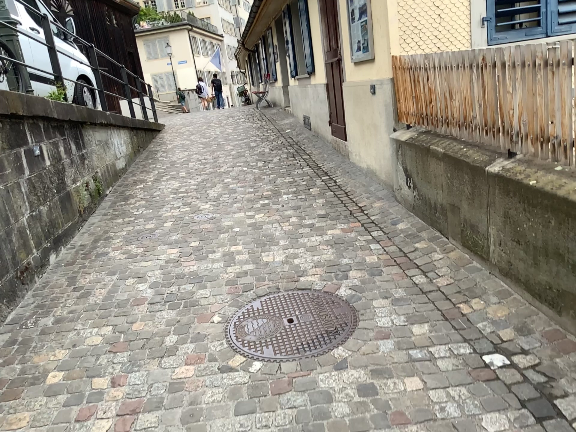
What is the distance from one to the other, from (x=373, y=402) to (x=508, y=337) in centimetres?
81

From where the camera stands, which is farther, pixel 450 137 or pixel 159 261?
pixel 159 261

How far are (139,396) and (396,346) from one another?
1245 mm

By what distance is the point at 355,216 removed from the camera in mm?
4230

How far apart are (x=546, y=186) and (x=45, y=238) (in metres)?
3.59

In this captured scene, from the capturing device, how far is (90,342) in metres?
2.70

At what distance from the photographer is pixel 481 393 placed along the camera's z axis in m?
1.99

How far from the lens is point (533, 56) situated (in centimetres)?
223

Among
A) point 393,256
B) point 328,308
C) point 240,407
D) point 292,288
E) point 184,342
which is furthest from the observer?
point 393,256

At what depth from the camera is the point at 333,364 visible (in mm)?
2285

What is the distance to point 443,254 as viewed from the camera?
3.24m

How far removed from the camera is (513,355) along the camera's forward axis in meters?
2.20

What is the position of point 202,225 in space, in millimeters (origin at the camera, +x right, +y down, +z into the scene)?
(-750, 82, 4469)

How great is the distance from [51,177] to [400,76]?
3.13 m

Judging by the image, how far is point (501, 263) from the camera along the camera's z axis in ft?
8.75

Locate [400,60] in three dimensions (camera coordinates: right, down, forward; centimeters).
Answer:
(92, -122, 375)

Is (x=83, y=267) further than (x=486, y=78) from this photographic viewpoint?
Yes

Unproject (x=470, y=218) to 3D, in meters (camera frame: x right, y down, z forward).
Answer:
(1.14, 0.01, 2.91)

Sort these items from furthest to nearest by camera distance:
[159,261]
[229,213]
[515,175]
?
[229,213]
[159,261]
[515,175]

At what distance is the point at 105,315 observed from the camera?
2.99 metres

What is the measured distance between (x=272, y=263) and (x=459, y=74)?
1.77 meters

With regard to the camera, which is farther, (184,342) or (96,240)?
(96,240)

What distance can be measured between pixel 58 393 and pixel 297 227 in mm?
2341
